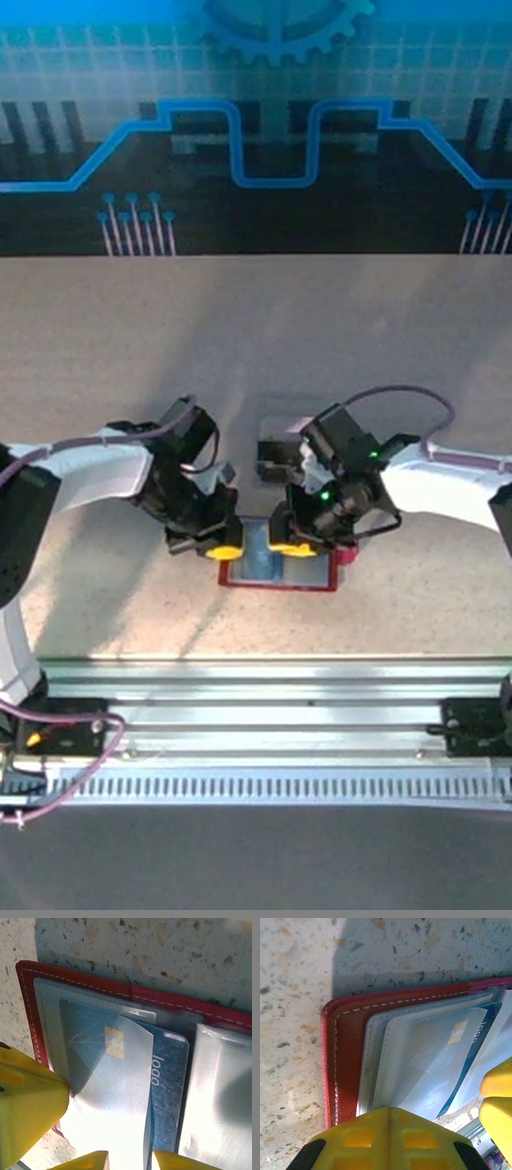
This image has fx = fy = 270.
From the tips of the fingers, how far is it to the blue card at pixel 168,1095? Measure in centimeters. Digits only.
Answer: 3
